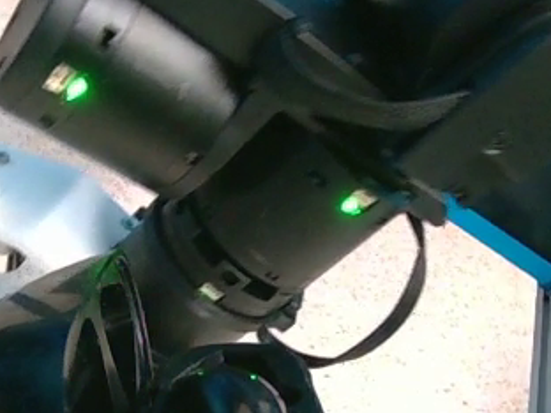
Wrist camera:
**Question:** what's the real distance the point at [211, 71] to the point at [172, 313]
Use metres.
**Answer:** 0.088 m

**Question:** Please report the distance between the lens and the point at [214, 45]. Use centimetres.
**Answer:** 17.2 cm

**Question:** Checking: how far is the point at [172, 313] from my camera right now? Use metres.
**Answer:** 0.225 m

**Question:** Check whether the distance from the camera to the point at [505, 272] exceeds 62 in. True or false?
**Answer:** False

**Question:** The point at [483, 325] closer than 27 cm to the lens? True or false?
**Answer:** False

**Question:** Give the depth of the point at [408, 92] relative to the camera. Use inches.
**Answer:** 6.9 in

